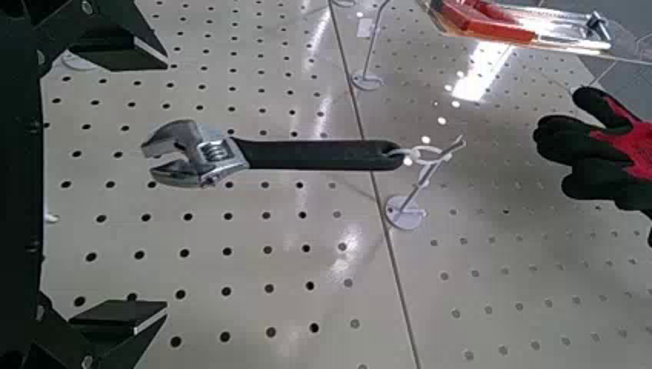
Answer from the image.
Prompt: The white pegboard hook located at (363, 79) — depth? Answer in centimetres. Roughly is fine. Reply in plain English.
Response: Its depth is about 38 centimeters.

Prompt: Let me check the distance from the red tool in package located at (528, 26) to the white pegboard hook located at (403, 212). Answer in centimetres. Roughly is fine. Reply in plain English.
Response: That's roughly 23 centimeters.

